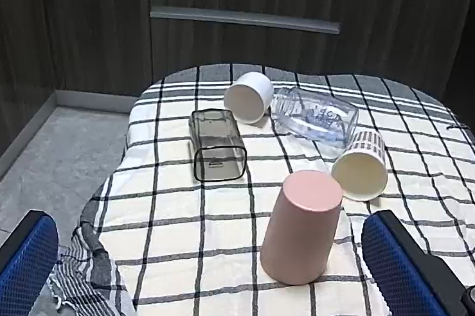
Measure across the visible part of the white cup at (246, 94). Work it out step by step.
Physical size ≈ 6.7 cm
Endpoints: (234, 82), (266, 112)
Size in pixels = √((266 − 234)² + (112 − 82)²) = 44 px
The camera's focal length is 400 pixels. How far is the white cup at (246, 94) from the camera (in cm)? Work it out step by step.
Distance = focal length × physical size ÷ size in pixels = 400 × 6.7 ÷ 44 = 60.9 cm
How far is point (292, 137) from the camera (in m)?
0.600
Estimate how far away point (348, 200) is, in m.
0.487
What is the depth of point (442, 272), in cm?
7.6
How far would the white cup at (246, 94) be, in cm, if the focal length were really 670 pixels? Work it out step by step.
Distance = focal length × physical size ÷ size in pixels = 670 × 6.7 ÷ 44 = 102.0 cm
